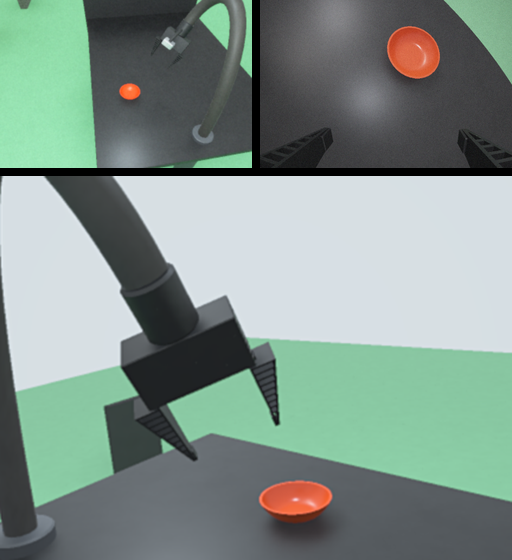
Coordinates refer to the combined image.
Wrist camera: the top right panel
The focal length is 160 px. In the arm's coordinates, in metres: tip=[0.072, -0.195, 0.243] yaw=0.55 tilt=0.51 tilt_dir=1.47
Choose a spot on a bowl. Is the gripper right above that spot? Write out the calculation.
Bowl: at (413, 52)
Where the gripper would land: (369, 125)
Error right in the image ≈ 0.080 m
Error up in the image ≈ 0.140 m
Image right, in the arm's axes = (cos(yaw), sin(yaw)) = (cos(0.55), sin(0.55)) = (0.853, 0.523)
Image up, in the arm's axes = (-sin(yaw), cos(yaw)) = (-0.523, 0.853)
Move = error right * image right + error up * image up = 0.080 * (0.853, 0.523) + 0.140 * (-0.523, 0.853) = (-0.005, 0.161) m
Target = tip + move = (0.072, -0.195) + (-0.005, 0.161) = (0.067, -0.034) m
Length of the move = sqrt((-0.005)^2 + 0.161^2) = 0.161 m
Lined up (within 0.02 m)? 0.161 >= 0.02, so no
